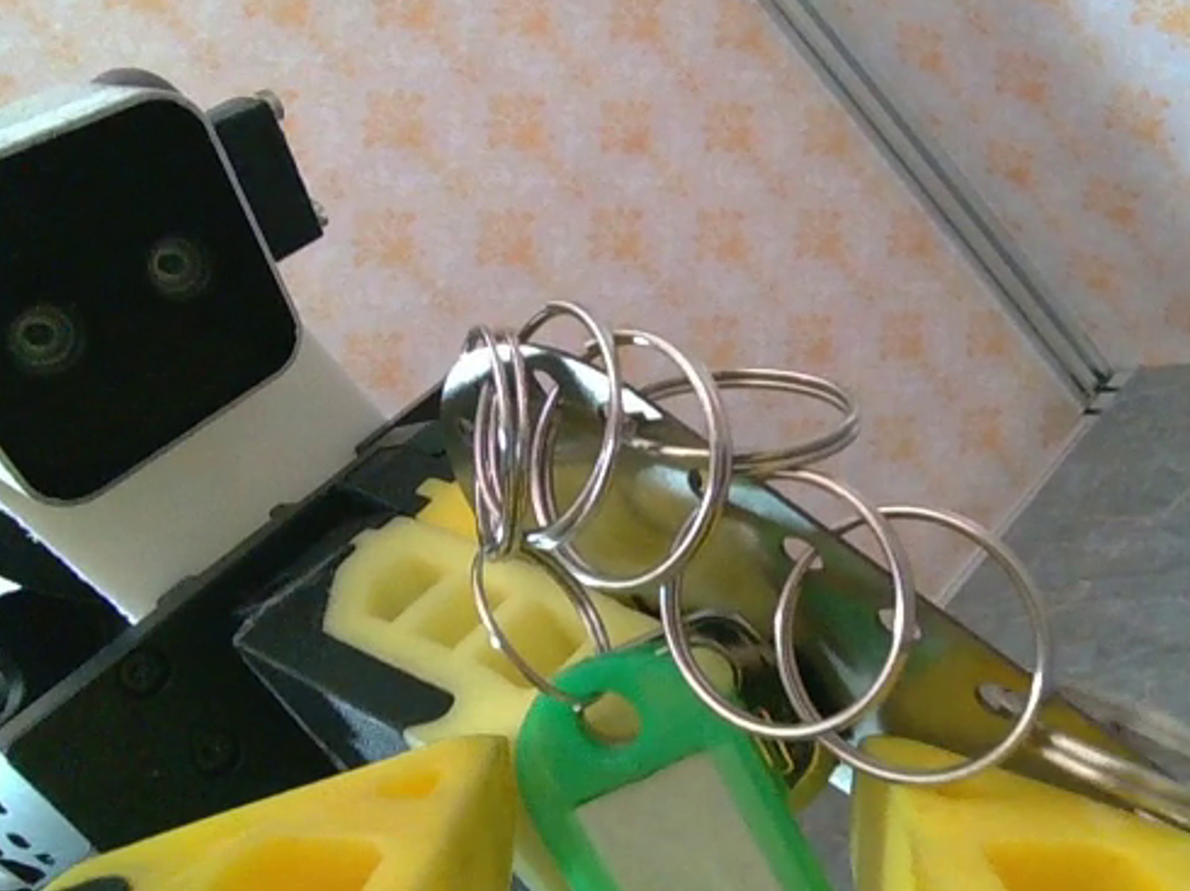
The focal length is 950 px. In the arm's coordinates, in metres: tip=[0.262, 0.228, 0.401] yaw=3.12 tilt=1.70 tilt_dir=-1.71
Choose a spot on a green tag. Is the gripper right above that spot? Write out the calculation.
Green tag: at (698, 880)
Where the gripper would land: (686, 778)
Error right in the image ~ -0.001 m
Error up in the image ~ -0.011 m
Image right, in the arm's axes = (cos(yaw), sin(yaw)) = (cos(3.12), sin(3.12)) = (-1.000, 0.022)
Image up, in the arm's axes = (-sin(yaw), cos(yaw)) = (-0.022, -1.000)
Move = error right * image right + error up * image up = -0.001 * (-1.000, 0.022) + (-0.011) * (-0.022, -1.000) = (0.001, 0.011) m
Target = tip + move = (0.262, 0.228) + (0.001, 0.011) = (0.263, 0.239) m
Length of the move = sqrt(0.001**2 + 0.011**2) = 0.011 m
Lined up (within 0.02 m)? 0.011 < 0.02, so yes
